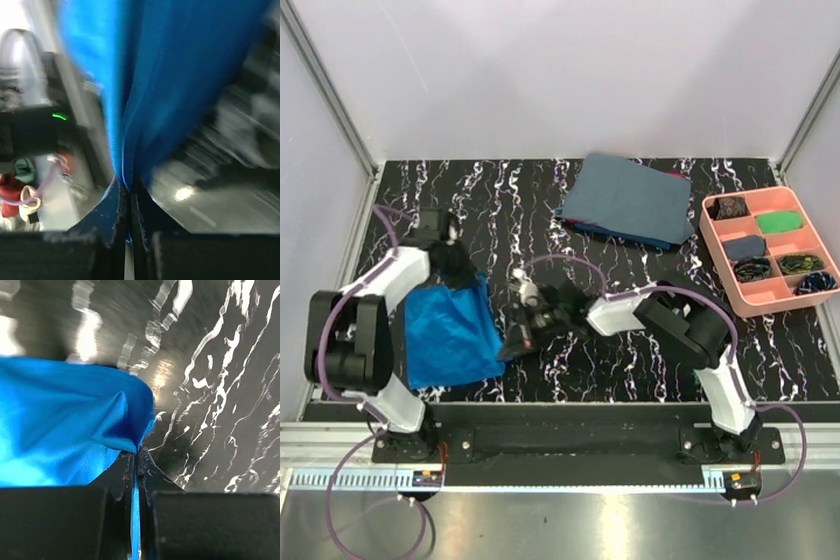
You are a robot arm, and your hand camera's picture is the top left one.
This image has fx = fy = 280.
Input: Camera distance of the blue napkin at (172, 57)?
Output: 12.3 centimetres.
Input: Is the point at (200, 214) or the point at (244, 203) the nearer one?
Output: The point at (244, 203).
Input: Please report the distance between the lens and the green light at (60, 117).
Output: 32.8 centimetres.
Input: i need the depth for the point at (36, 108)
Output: 32.8 centimetres.
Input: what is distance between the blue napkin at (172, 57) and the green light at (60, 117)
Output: 23.2 centimetres.
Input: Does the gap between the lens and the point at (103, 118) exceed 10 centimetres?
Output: Yes.
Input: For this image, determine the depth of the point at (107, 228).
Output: 7.9 centimetres.
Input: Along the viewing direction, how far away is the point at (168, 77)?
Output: 12.6 centimetres.
